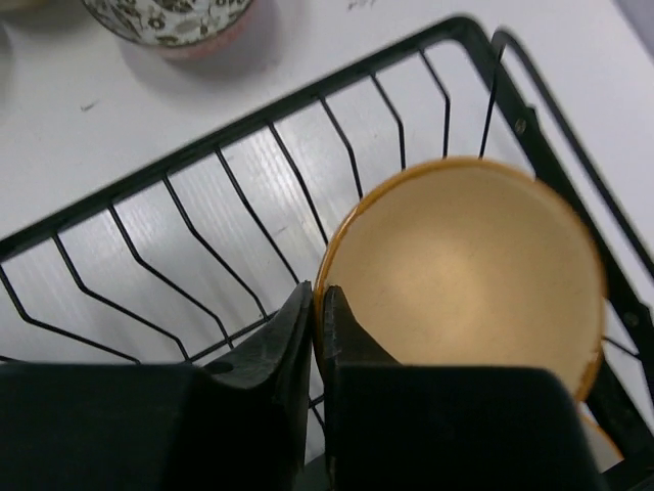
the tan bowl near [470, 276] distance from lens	15.3 centimetres.
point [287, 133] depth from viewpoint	28.8 centimetres.
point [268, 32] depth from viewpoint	29.3 centimetres.
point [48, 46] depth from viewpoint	28.7 centimetres.
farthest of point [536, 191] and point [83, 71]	Point [83, 71].
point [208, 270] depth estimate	28.1 centimetres.
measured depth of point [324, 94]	17.0 centimetres.
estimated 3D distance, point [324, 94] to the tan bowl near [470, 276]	9.6 centimetres.
